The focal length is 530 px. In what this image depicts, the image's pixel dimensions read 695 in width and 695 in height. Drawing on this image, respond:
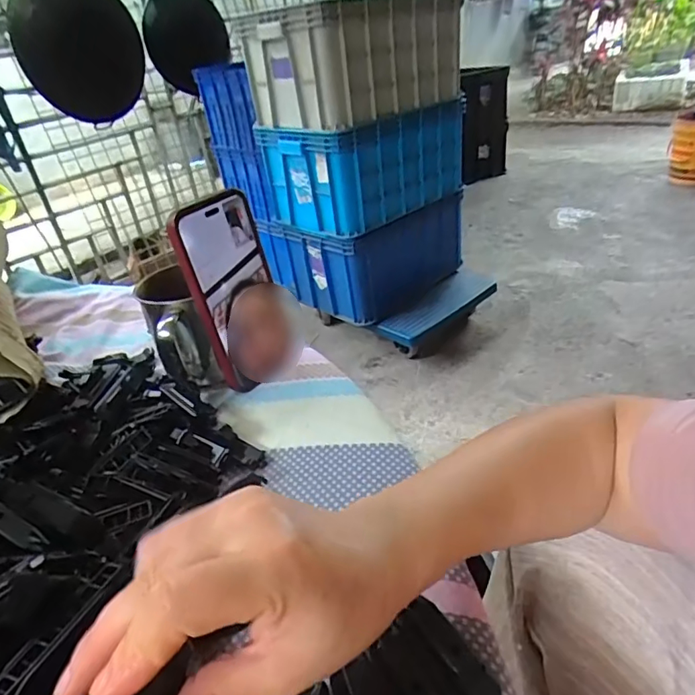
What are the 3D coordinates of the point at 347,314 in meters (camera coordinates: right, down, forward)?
(-0.001, -0.120, 1.912)

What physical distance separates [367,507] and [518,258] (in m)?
2.45

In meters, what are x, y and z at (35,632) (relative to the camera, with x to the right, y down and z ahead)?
(-0.147, 0.134, 0.249)

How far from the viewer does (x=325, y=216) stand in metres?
1.67

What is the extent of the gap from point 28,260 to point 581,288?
2523 mm

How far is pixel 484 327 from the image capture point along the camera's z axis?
2.04 m

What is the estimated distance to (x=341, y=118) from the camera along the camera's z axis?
1.51 metres

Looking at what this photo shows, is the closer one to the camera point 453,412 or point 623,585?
point 623,585

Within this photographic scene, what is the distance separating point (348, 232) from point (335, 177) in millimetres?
171

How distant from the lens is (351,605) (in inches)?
7.64

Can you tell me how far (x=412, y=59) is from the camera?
5.443 ft

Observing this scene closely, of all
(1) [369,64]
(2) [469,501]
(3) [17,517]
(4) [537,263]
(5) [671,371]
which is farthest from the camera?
(4) [537,263]

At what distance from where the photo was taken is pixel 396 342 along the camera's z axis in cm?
184.2

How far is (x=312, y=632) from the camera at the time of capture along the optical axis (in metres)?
0.19

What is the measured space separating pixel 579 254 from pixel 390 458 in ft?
7.99

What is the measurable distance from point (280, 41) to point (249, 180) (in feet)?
3.32

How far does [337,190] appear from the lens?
1.58 metres

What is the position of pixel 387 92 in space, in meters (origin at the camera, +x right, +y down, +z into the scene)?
(0.122, -0.778, 1.613)

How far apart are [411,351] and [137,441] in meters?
1.53

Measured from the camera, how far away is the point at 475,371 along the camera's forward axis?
176.7 centimetres

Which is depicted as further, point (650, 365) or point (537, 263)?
point (537, 263)

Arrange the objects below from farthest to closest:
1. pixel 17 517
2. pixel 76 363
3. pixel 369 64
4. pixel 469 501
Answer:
pixel 369 64 → pixel 76 363 → pixel 17 517 → pixel 469 501
